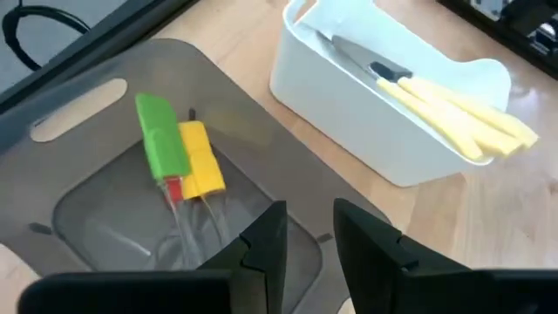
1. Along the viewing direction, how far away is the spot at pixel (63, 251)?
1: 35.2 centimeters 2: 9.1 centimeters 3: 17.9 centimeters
3
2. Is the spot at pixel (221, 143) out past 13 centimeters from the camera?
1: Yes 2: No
1
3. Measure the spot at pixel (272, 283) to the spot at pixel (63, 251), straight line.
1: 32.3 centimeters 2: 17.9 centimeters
2
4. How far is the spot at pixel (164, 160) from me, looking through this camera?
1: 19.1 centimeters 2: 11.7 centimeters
1
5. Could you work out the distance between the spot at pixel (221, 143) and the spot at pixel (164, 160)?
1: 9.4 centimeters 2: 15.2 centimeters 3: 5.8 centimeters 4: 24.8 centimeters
3
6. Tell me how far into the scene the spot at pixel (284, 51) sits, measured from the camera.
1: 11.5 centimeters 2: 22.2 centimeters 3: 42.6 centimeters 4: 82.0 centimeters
2
